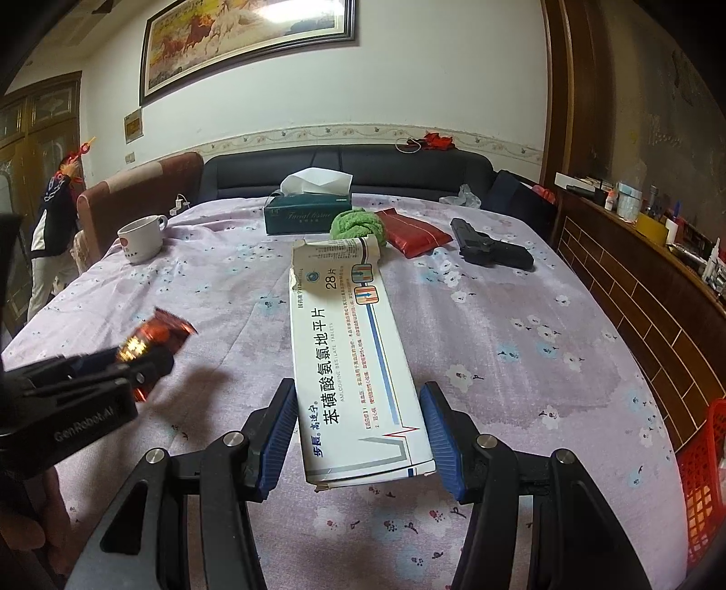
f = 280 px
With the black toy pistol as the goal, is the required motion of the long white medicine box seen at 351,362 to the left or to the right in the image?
Right

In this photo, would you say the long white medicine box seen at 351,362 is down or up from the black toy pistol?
Down

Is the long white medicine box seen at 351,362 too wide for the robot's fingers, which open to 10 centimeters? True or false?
False

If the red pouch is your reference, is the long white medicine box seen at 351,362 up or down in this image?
Down

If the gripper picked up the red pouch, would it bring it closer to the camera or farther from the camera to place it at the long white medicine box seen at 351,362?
Closer

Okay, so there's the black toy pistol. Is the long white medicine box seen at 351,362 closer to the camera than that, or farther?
Closer

